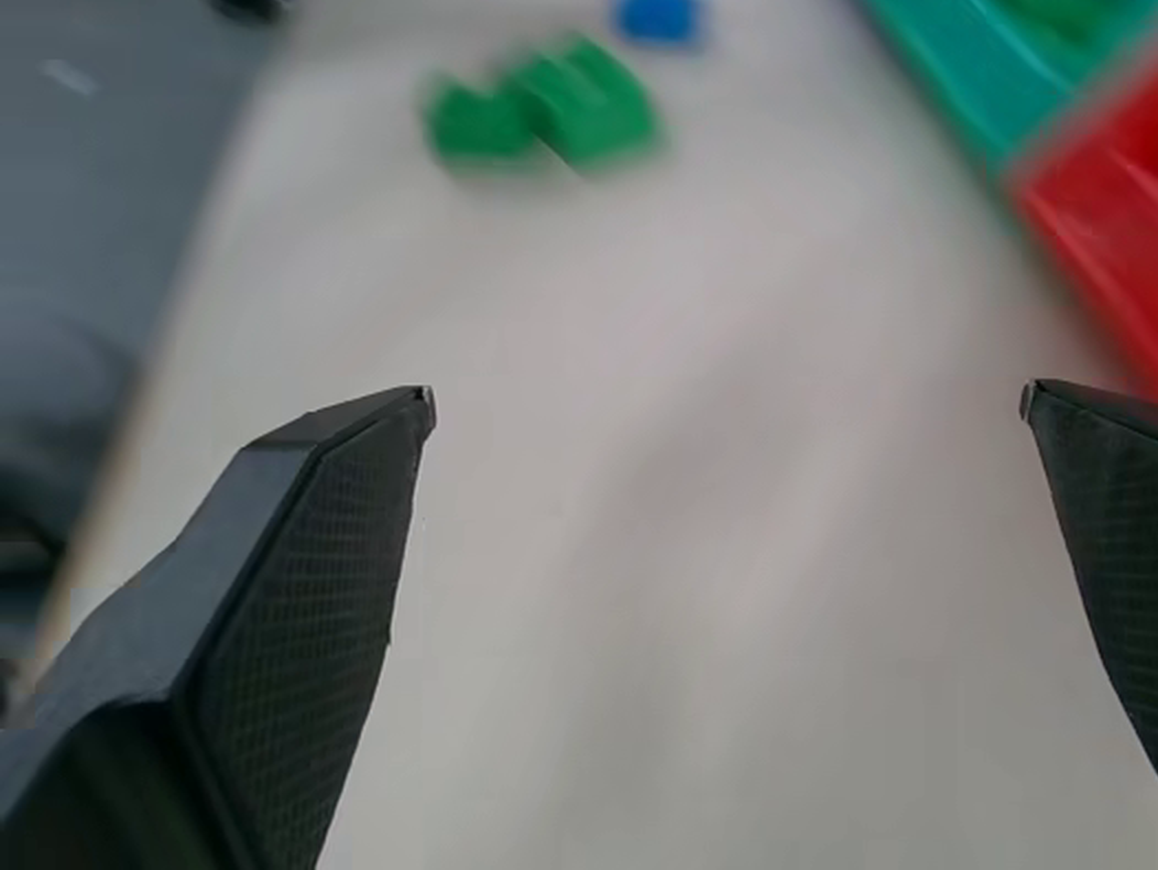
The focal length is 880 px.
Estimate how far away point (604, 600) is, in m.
0.161
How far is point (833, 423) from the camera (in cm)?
19.1
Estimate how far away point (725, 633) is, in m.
0.156
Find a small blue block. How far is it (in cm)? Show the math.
Position in the image: (652, 12)
Endpoints: (615, 12), (700, 17)
Size in pixels = √((700 - 615)² + (17 - 12)²) = 85 px
Actual size ≈ 3.2 cm
Depth = focal length · actual size / size in pixels = 880 · 3.2 / 85 = 33.1 cm
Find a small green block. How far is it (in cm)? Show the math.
Position in the image: (472, 122)
Endpoints: (425, 123), (524, 115)
Size in pixels = √((524 - 425)² + (123 - 115)²) = 99 px
Actual size ≈ 3.0 cm
Depth = focal length · actual size / size in pixels = 880 · 3.0 / 99 = 26.7 cm
